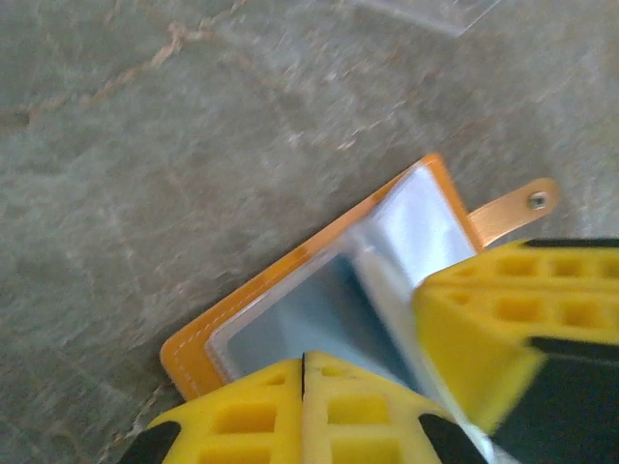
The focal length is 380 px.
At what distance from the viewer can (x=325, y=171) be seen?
0.508 feet

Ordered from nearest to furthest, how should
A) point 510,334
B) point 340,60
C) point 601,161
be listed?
point 510,334 → point 340,60 → point 601,161

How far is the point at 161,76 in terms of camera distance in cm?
12.1

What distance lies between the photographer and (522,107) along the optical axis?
274 millimetres

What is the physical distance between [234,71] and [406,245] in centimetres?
9.6

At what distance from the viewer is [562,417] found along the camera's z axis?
86 millimetres

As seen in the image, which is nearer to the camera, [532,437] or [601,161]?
[532,437]

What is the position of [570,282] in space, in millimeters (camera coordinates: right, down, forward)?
(70, 13, 99)

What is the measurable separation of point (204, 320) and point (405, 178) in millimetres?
112

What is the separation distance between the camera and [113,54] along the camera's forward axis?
113 mm

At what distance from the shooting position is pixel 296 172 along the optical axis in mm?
146

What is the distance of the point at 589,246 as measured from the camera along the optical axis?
10.9 centimetres

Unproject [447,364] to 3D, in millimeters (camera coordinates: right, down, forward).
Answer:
(40, 37, 106)

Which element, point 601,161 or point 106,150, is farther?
point 601,161

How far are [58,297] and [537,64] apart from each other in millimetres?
359

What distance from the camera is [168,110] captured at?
121 millimetres

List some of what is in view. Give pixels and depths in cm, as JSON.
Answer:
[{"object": "pale blue card", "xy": [309, 320], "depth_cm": 13.5}]
